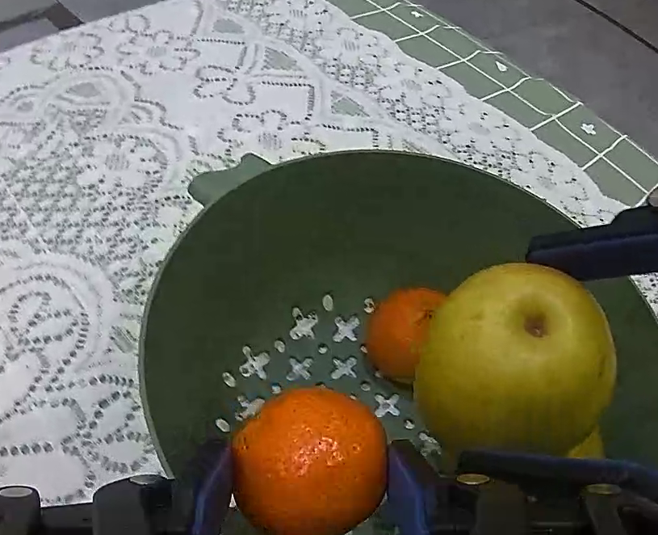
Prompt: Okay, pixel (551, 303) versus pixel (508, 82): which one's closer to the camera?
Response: pixel (551, 303)

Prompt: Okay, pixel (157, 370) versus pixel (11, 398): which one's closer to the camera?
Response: pixel (157, 370)

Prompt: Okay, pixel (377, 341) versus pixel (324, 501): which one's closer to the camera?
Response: pixel (324, 501)

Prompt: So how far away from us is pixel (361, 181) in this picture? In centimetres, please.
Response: 26.0

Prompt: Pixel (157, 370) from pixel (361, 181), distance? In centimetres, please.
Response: 12.5

